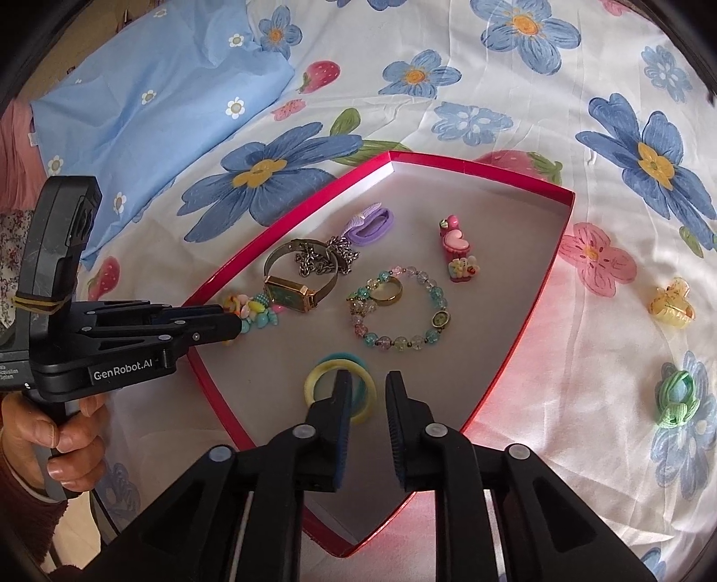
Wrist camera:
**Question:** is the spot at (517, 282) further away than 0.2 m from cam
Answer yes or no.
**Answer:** No.

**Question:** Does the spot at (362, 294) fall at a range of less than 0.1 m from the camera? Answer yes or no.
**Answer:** No.

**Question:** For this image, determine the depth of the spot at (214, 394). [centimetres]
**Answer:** 14.2 cm.

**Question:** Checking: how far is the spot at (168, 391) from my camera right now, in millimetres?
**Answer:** 149 mm.

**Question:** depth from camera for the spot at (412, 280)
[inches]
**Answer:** 7.3 in.

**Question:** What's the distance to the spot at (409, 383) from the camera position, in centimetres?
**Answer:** 14.2 cm.

